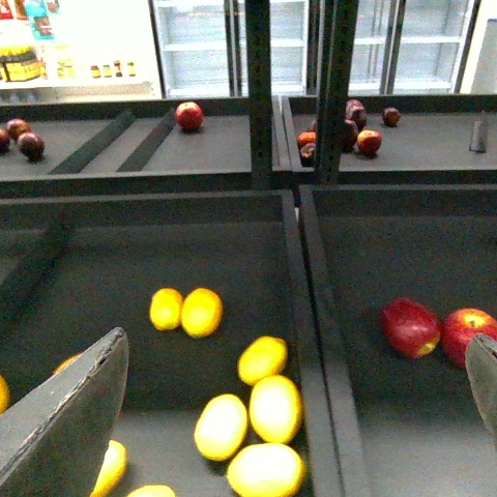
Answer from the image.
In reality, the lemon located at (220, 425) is 6.2 cm wide.
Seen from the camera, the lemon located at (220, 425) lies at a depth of 48.5 cm.
